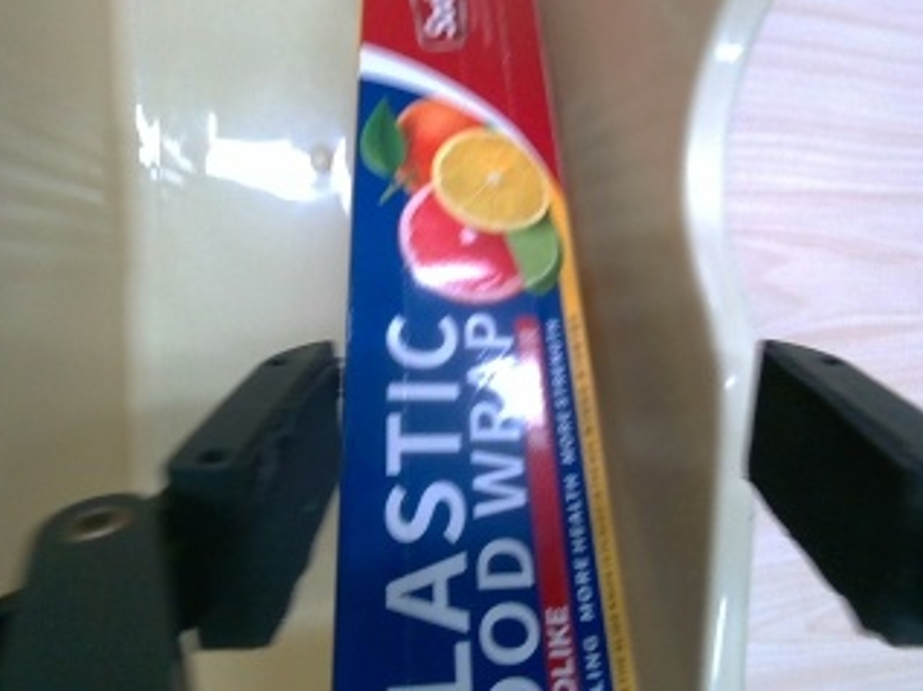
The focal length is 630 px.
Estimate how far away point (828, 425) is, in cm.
7.9
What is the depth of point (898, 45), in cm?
29.5
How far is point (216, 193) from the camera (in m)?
0.230
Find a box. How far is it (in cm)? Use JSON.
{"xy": [451, 431], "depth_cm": 12.2}
